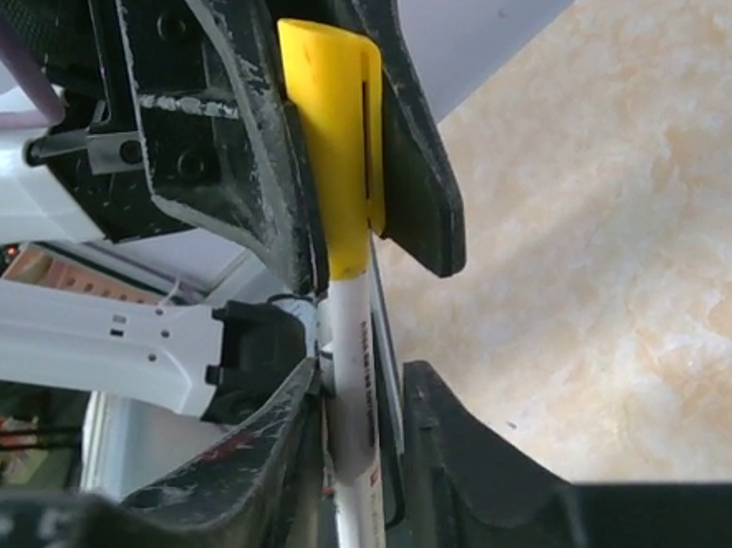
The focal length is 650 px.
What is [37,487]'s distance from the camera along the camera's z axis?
10.468 ft

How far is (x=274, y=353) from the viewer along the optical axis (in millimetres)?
456

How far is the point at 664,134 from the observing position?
1.398ft

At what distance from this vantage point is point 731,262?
0.36 m

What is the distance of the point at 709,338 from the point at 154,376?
0.34 meters

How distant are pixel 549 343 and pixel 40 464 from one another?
3.46 m

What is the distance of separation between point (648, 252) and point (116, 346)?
1.117 feet

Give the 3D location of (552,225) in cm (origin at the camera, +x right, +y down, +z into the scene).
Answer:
(13.6, -3.5, 46.9)

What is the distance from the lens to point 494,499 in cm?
7.1

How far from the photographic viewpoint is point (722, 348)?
345 mm

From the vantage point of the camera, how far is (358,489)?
0.13m

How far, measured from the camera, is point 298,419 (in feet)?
0.34

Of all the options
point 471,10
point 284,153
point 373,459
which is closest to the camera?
point 284,153

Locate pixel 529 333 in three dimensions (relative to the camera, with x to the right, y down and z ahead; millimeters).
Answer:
(114, 41, 448)

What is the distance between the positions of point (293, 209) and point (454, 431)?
41 millimetres

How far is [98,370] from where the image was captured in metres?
0.41

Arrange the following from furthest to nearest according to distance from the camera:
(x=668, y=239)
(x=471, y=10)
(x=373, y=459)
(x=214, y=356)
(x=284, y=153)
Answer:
(x=471, y=10) → (x=214, y=356) → (x=668, y=239) → (x=373, y=459) → (x=284, y=153)

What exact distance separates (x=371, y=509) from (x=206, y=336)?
12.80 inches

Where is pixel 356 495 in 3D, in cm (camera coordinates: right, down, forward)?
(-0.2, 4.5, 13.0)

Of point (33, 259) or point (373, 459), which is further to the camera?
point (33, 259)

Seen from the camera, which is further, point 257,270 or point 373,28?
point 257,270

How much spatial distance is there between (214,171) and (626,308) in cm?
32.2
